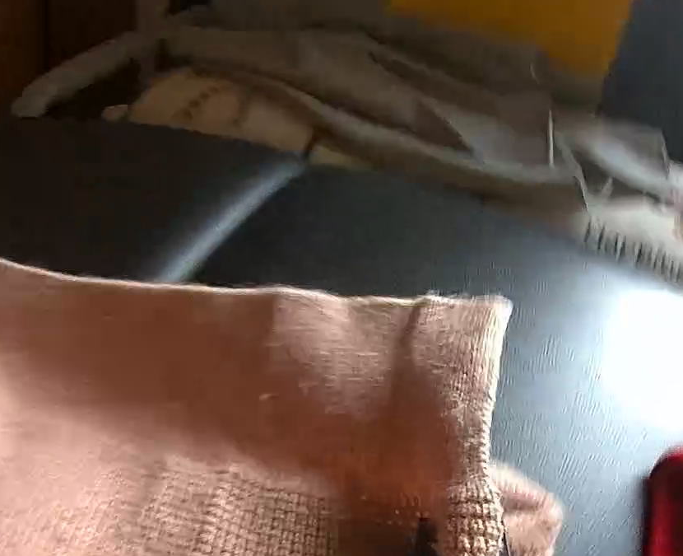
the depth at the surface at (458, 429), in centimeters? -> 11.2 cm
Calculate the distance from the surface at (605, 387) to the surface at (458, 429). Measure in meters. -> 0.182 m
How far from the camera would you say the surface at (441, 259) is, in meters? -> 0.321 m
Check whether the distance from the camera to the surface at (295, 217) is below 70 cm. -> yes
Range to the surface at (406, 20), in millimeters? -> 762 mm
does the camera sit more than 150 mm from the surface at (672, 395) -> yes
